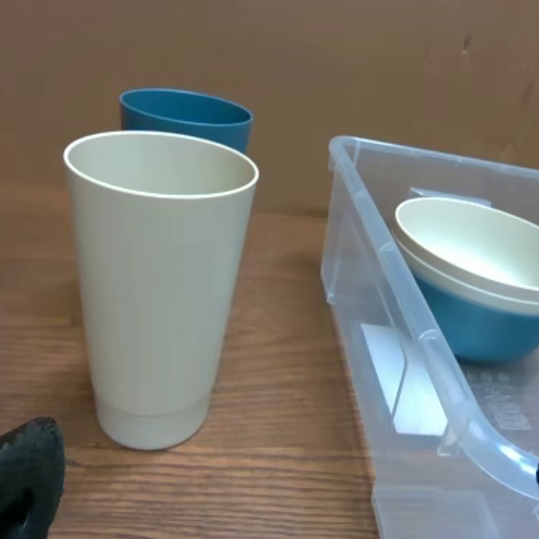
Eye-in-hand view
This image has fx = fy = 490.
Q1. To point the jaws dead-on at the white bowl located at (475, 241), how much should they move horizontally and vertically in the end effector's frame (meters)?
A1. Move the gripper 0.165 meters right and 0.110 meters down.

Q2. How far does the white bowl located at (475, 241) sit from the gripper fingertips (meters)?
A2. It's 0.418 meters.

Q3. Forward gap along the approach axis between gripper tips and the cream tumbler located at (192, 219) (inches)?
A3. 4.8 inches along the approach axis.

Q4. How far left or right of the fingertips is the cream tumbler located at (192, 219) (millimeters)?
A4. Maybe 47 millimeters left.

